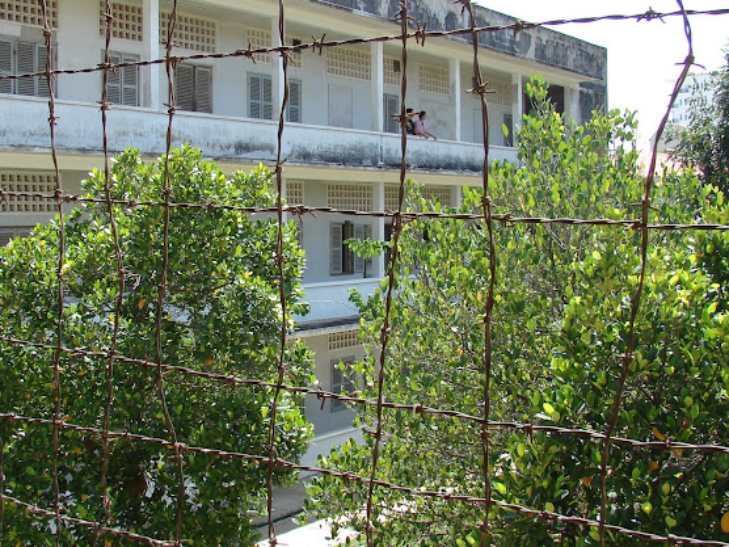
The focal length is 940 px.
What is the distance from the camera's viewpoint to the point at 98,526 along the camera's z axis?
2.00 metres

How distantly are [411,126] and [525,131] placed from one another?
8725 mm

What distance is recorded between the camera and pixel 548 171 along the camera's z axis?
6195mm

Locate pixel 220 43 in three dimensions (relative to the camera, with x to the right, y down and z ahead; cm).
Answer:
(-215, -343, 1399)

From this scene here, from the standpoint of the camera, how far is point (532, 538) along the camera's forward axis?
341cm

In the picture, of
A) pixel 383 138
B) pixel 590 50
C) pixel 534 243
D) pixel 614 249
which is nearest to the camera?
pixel 614 249

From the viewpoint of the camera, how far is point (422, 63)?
1780cm

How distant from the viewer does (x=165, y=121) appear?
1115 centimetres

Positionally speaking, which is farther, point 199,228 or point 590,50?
point 590,50

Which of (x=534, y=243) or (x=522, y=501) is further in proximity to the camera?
(x=534, y=243)

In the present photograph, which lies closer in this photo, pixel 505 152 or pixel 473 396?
pixel 473 396

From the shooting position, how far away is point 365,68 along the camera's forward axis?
16835mm

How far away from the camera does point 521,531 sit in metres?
3.43

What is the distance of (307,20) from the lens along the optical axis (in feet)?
43.5

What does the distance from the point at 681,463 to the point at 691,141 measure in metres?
11.0

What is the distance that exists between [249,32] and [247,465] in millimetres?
10177

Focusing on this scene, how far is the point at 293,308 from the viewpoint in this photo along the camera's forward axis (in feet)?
19.2

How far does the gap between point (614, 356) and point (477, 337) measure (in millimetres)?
1762

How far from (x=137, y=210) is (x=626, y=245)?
306 centimetres

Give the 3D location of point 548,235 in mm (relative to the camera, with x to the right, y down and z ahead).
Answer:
(1090, -226, 5674)

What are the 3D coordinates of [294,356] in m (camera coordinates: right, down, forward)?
(-0.47, 0.55, 6.27)

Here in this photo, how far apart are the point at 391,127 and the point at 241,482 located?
38.8ft

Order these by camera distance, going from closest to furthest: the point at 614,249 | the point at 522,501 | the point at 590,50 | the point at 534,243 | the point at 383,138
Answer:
the point at 522,501 → the point at 614,249 → the point at 534,243 → the point at 383,138 → the point at 590,50
